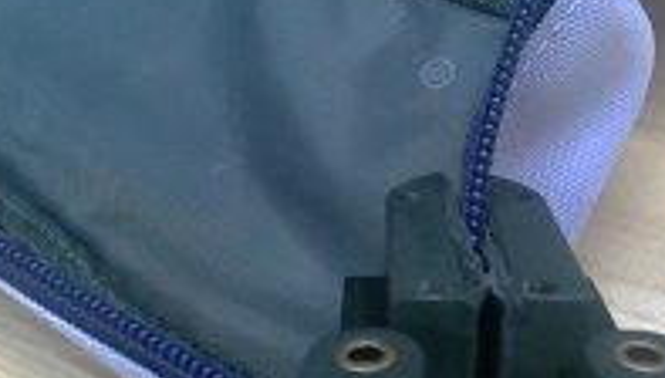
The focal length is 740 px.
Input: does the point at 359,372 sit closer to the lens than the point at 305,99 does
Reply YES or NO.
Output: YES
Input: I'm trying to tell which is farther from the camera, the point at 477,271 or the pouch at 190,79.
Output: The pouch at 190,79
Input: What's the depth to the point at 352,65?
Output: Approximately 16 centimeters
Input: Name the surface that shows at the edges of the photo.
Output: A light wooden surface
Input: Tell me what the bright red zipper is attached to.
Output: The zipper is blue rather than red, and it is attached to a fabric pouch or bag.
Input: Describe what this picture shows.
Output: A dark gripper is closed around the zippered edge of an open fabric pouch with a grey lining and a pale purple outside.
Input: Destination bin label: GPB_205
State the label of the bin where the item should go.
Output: GPB_205
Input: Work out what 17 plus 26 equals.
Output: 43
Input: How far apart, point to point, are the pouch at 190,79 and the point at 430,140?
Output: Approximately 6 centimeters
